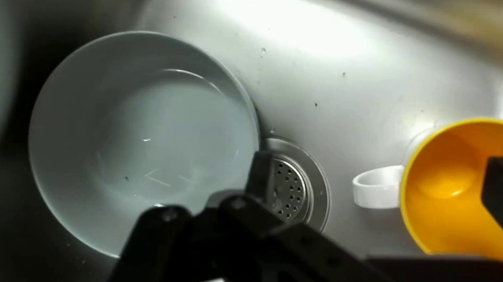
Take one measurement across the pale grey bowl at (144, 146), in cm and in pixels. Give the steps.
Real size ≈ 17.4 cm
Edges: (37, 186), (232, 78)
Size in pixels = sqrt((232 - 37)^2 + (186 - 78)^2) = 223 px
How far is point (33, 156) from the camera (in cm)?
30.9
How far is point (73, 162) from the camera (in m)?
0.340
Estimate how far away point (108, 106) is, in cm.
35.5
